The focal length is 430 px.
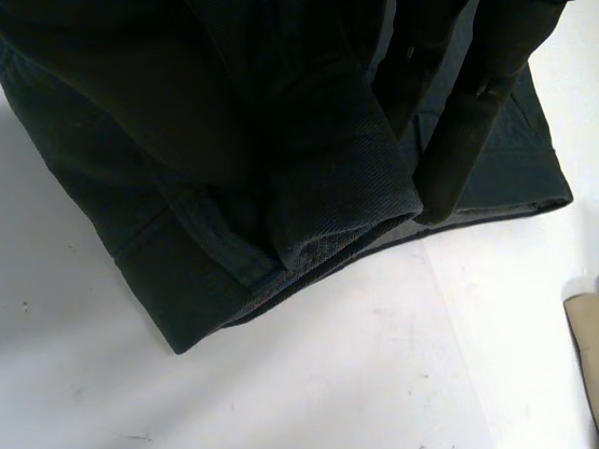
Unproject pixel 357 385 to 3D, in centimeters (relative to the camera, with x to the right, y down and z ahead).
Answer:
(2.6, 7.3, 19.4)

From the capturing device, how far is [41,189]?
0.14 m

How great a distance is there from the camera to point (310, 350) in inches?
7.25

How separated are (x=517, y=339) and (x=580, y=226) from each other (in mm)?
149

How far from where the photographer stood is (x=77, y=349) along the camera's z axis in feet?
0.45

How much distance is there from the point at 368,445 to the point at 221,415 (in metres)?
0.07

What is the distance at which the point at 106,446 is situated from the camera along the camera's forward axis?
5.32 inches

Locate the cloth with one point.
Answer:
(325,204)

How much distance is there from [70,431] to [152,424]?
2.5 cm

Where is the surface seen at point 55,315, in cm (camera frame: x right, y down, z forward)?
(-7.7, 2.9, 13.4)

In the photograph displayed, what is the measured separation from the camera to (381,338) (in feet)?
0.68

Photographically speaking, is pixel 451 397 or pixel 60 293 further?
pixel 451 397

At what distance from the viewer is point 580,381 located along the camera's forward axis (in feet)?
0.99

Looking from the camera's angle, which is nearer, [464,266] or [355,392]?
[355,392]

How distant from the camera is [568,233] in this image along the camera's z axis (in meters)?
0.34

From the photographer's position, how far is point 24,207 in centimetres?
13.5

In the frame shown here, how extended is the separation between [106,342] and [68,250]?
3.3 cm
